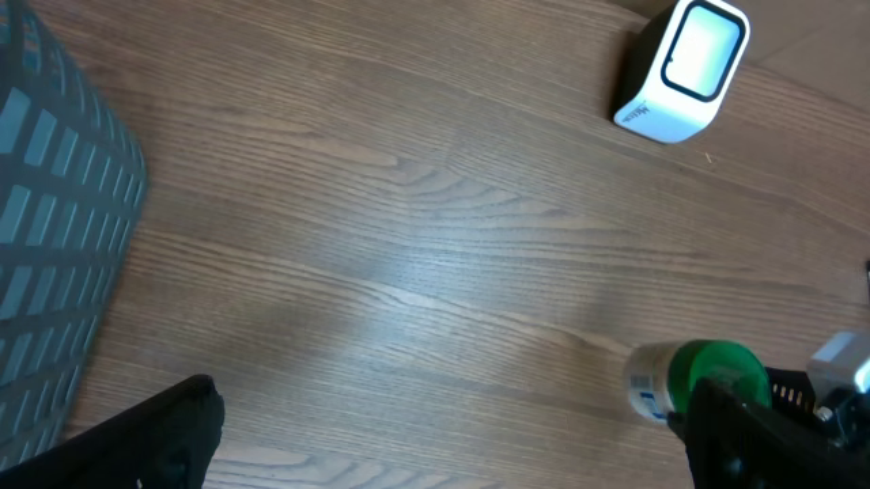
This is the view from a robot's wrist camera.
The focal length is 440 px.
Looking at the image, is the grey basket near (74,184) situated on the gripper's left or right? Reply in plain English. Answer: That's left.
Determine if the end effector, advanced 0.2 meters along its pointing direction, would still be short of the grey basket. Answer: Nope.
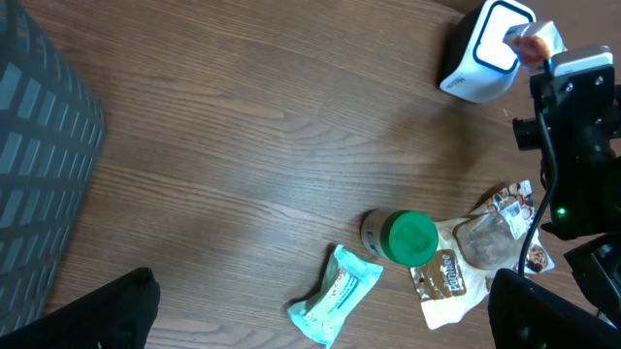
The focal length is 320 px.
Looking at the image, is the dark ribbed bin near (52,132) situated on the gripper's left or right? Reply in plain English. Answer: That's left.
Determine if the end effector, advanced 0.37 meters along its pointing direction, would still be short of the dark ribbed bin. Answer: Nope.
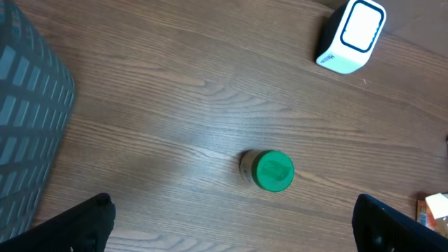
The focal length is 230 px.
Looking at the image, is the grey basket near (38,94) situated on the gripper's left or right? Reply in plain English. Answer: That's left.
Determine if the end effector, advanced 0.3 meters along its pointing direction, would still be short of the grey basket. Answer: Nope.
